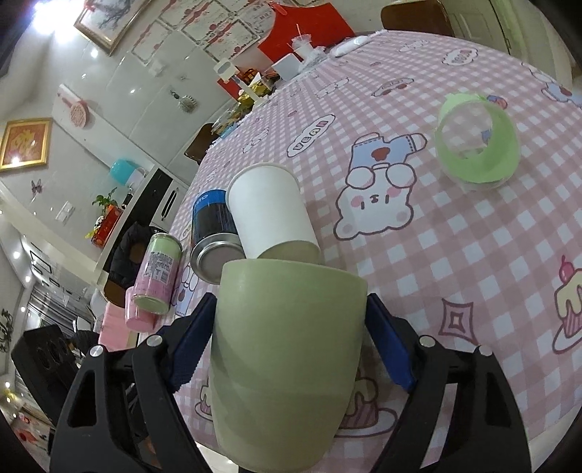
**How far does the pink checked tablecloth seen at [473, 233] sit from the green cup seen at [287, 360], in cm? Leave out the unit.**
12.9

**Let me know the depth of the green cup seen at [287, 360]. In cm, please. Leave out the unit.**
7.8

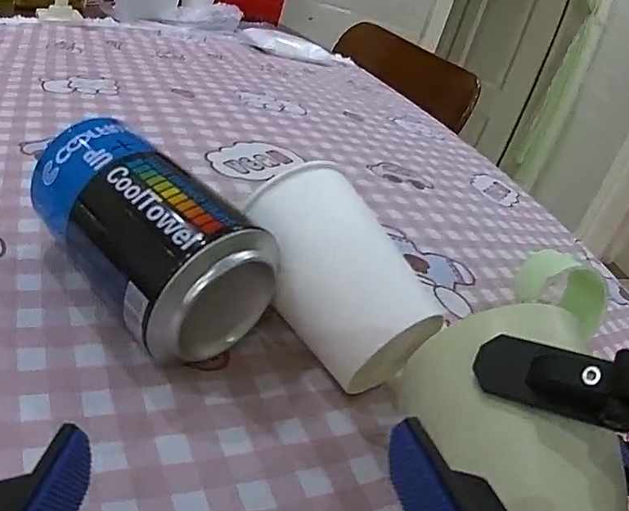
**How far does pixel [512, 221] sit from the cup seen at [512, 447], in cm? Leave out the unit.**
39.8

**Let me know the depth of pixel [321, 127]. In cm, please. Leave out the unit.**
51.9

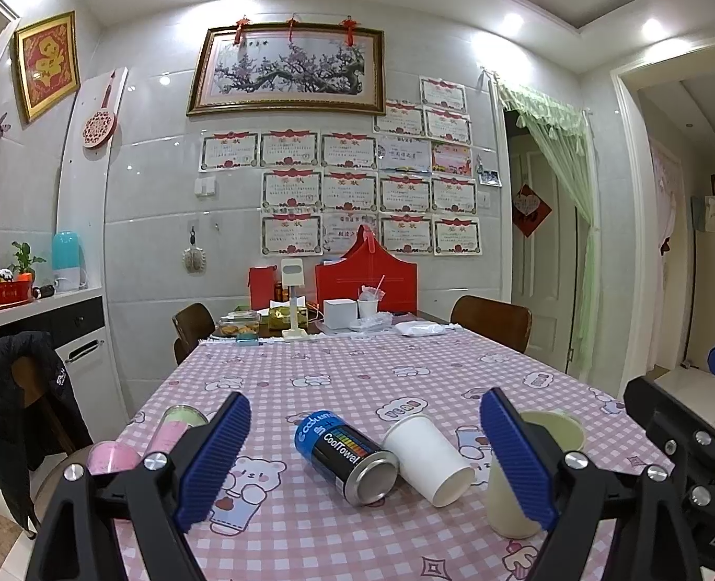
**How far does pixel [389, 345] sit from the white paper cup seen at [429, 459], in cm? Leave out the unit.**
57.9

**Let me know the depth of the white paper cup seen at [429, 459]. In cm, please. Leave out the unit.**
26.9

